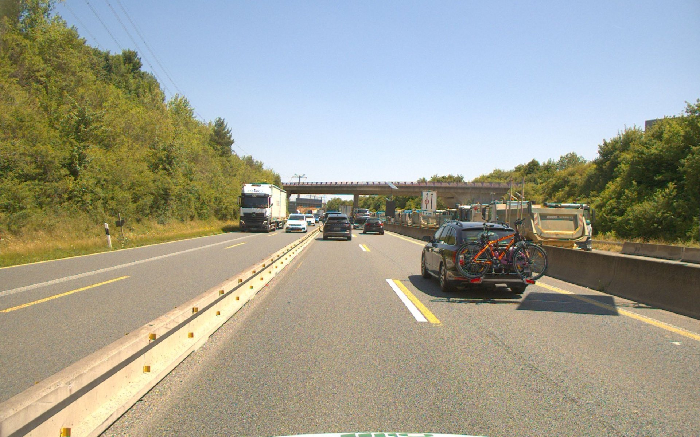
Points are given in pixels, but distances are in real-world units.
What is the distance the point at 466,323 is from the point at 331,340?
93.8 inches

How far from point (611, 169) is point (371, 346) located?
7905 cm

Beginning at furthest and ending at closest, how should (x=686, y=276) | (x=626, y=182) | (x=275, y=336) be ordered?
(x=626, y=182), (x=686, y=276), (x=275, y=336)

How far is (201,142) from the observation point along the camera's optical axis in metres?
70.4

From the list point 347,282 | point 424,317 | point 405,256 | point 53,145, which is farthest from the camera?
point 53,145

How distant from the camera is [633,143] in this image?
76586 millimetres

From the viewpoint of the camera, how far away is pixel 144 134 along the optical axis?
2074 inches

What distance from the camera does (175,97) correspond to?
7391cm

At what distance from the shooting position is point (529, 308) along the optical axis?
33.3ft

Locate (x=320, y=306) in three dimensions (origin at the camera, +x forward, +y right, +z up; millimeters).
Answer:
(10003, -598, -1484)

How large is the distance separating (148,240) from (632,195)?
47.9 m

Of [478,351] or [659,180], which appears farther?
[659,180]

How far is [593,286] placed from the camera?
44.9 ft

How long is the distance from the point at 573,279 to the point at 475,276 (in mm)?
5507

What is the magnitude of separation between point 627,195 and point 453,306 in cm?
5689

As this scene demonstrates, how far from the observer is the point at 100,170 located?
31.9 meters

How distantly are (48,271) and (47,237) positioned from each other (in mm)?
9894

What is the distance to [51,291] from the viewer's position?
11.3m

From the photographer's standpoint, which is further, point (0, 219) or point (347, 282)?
point (347, 282)

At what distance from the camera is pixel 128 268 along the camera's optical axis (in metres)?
16.0

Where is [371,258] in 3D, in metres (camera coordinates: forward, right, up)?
(21.89, 0.59, -1.52)

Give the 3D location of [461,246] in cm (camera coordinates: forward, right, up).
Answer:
(1137, 204, -58)

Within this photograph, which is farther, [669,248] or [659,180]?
[659,180]
